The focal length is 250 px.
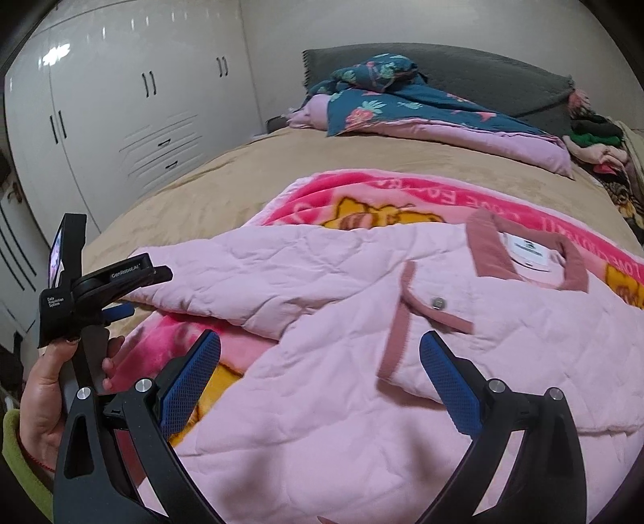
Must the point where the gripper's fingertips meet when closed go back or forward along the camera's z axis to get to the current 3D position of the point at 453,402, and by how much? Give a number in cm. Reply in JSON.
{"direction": "back", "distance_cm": 5.7}

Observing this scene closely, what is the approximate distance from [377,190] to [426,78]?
1.471 m

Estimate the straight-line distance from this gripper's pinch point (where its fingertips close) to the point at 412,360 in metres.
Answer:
0.077

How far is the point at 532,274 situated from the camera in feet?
0.817

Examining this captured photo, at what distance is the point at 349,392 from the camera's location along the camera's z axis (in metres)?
0.181

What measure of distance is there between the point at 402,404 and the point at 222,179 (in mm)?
821

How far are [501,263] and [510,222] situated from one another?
0.137 metres

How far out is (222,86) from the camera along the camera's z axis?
5.738 ft

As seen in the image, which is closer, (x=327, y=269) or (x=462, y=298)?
(x=462, y=298)

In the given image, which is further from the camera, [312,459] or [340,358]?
[340,358]

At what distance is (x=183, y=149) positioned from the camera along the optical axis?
5.522 ft

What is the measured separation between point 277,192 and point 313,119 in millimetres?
874

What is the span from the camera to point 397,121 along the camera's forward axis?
0.894 m

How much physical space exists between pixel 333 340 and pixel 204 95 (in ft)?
7.751

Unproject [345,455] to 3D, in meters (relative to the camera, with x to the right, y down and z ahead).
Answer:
(0.018, 0.139, 0.141)

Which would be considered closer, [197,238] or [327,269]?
[327,269]

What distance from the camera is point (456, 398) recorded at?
7.1 centimetres

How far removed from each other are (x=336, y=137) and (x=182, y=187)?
2.339ft

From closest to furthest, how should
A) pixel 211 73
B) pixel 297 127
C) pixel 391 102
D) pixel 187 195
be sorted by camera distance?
pixel 187 195 → pixel 391 102 → pixel 297 127 → pixel 211 73

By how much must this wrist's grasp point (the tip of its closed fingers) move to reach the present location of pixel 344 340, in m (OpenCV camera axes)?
(0.021, 0.033, 0.089)

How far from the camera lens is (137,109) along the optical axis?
3.832ft

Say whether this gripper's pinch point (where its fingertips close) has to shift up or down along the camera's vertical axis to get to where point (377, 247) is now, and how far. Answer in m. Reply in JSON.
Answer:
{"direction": "up", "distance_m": 0.059}

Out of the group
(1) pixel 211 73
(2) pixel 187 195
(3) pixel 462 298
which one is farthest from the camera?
(1) pixel 211 73

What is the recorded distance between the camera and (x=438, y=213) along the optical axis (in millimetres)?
403

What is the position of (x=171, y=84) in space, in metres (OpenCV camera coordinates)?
(-1.202, -1.455, 1.312)

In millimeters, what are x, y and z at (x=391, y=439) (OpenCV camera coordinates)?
(53, 131, 145)

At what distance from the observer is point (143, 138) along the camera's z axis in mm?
1326
